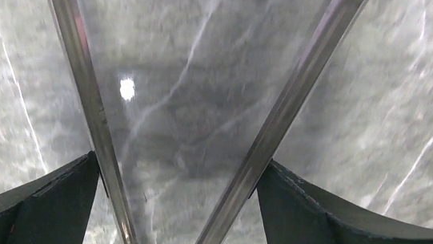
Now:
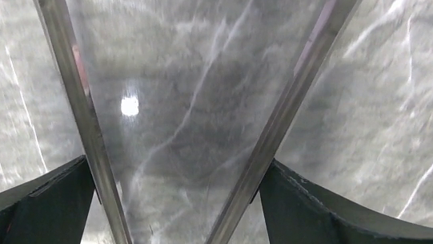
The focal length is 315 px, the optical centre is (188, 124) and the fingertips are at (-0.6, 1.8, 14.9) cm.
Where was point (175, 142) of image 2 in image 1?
[171, 102]
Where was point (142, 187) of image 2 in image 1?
[135, 151]
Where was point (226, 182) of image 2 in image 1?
[225, 146]
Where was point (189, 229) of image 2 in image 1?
[184, 196]
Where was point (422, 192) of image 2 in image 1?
[427, 158]
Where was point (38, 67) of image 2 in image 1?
[22, 15]
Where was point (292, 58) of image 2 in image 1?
[298, 10]
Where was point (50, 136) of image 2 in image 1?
[36, 94]
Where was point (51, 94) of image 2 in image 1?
[37, 47]
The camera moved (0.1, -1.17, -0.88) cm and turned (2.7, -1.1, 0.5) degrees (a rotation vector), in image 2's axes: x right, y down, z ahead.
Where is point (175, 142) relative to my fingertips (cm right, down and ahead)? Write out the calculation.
In image 1: (171, 102)
Lens distortion: small
Without the rotation = (171, 102) rotated by (-2.7, 1.1, -0.5) degrees = (177, 117)
Shift in y = 117 - 142 = -25 px
Pixels from centre = 117 - 124 = -7 px
Depth = (focal length * move down - pixels from centre * move ahead) / shift = (315 * (-1.17) - (-7) * (-0.88)) / (-25) = (-368.55 - 6.16) / (-25) = -374.71 / (-25) = 15.0 cm
Right of the camera = (x - centre x) * depth / focal length = (175 - 188) * 15.0 / 315 = -0.6 cm
Down from the camera = (y - centre y) * depth / focal length = (142 - 124) * 15.0 / 315 = 0.9 cm
From the fingertips = (right, down, depth) - fingertips = (-0.6, 0.9, 15.0) - (-0.6, 1.8, 14.9) = (0.0, -0.9, 0.1) cm
Between the fingers? maybe
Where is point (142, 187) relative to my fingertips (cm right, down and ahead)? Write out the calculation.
In image 1: (135, 151)
Lens distortion: small
Without the rotation = (135, 151) rotated by (-2.7, 1.1, -0.5) degrees = (141, 166)
Shift in y = 166 - 187 = -21 px
Pixels from centre = 166 - 124 = 42 px
Depth = (focal length * move down - pixels from centre * move ahead) / shift = (315 * (-1.17) - 42 * (-0.88)) / (-21) = (-368.55 - (-36.96)) / (-21) = -331.59 / (-21) = 15.8 cm
Right of the camera = (x - centre x) * depth / focal length = (142 - 188) * 15.8 / 315 = -2.3 cm
Down from the camera = (y - centre y) * depth / focal length = (187 - 124) * 15.8 / 315 = 3.2 cm
From the fingertips = (right, down, depth) - fingertips = (-2.3, 3.2, 15.8) - (-0.6, 1.8, 14.9) = (-1.7, 1.4, 0.9) cm
Between the fingers? maybe
